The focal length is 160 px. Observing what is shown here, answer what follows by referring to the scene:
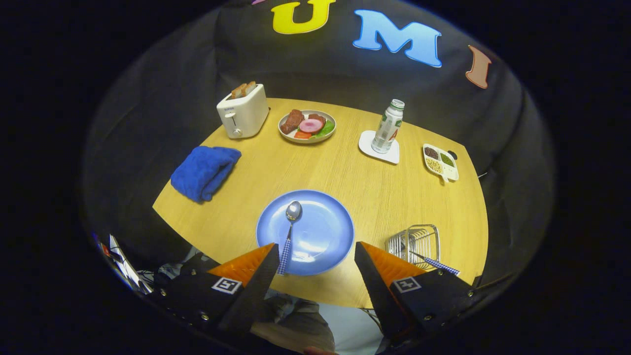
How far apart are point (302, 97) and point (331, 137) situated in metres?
0.379

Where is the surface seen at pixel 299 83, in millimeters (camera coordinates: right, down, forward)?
(-92, -542, 614)

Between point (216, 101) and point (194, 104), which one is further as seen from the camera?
point (216, 101)

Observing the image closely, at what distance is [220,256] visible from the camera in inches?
11.07

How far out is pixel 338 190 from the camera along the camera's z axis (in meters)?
0.390

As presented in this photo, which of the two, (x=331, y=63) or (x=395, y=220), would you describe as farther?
(x=331, y=63)

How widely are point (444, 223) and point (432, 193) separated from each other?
0.108 meters

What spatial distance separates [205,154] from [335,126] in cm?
40.9

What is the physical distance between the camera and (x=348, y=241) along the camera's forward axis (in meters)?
0.295

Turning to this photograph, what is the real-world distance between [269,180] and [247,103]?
0.900 ft

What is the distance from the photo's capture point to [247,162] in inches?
17.16

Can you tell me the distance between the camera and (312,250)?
297 millimetres

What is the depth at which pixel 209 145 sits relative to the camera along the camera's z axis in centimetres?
48.7

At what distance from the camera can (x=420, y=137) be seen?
0.532m

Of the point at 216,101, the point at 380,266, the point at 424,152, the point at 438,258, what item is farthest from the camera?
the point at 216,101

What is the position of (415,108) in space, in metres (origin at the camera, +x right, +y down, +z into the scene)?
(0.409, -0.372, 0.530)

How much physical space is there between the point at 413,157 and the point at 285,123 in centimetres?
45.7

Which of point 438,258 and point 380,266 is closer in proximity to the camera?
point 380,266

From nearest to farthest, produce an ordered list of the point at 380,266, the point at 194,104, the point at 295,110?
the point at 380,266
the point at 295,110
the point at 194,104

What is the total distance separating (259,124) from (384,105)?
51.7 centimetres

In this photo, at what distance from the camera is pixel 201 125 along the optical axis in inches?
29.62

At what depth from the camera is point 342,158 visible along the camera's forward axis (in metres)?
0.451

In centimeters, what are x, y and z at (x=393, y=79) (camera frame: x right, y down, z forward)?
(29.3, -47.4, 45.9)
